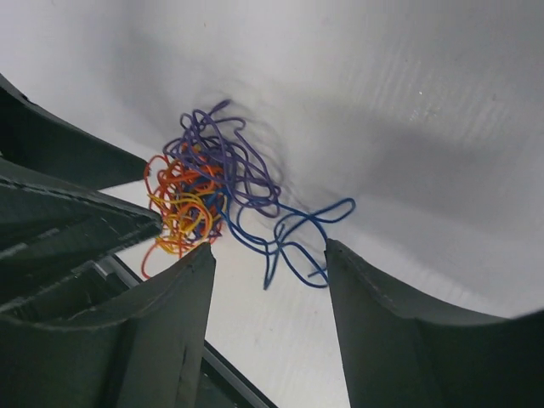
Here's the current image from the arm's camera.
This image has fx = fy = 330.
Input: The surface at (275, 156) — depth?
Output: approximately 19.3 cm
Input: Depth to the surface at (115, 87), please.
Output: approximately 27.5 cm
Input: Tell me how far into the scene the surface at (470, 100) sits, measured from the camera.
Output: approximately 12.9 cm
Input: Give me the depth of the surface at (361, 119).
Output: approximately 15.7 cm
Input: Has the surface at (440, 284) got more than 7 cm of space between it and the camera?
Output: yes
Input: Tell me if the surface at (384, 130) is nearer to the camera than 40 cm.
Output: yes
